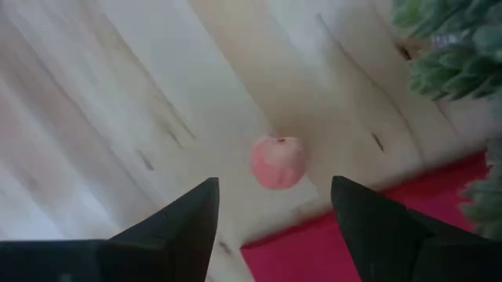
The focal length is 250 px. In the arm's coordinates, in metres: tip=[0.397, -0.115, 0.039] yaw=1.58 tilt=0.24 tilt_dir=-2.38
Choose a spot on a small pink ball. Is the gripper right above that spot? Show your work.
Small pink ball: pixel (278, 156)
Spot straight below the gripper: (279, 171)
Offset right in the image ≈ -0.001 m
Offset up in the image ≈ 0.008 m
Image right, in the arm's axes = (cos(yaw), sin(yaw)) = (cos(1.58), sin(1.58)) = (-0.009, 1.000)
Image up, in the arm's axes = (-sin(yaw), cos(yaw)) = (-1.000, -0.009)
Move = offset right · image right + offset up · image up = -0.001 · (-0.009, 1.000) + 0.008 · (-1.000, -0.009) = (-0.008, -0.001) m
New position = tip + move = (0.397, -0.115) + (-0.008, -0.001) = (0.389, -0.116) m
Length of the move = √((-0.008)² + (-0.001)²) = 0.008 m
Lined up (within 0.02 m)? 0.008 < 0.02, so yes
